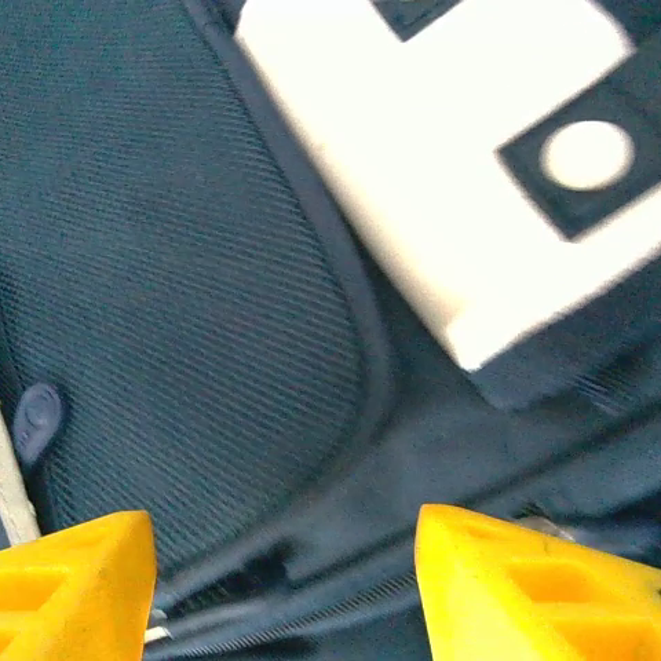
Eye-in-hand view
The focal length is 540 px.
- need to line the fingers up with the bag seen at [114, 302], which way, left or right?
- left
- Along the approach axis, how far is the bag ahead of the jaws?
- around 64 mm
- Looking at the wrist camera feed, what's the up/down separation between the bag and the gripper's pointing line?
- up 18 mm
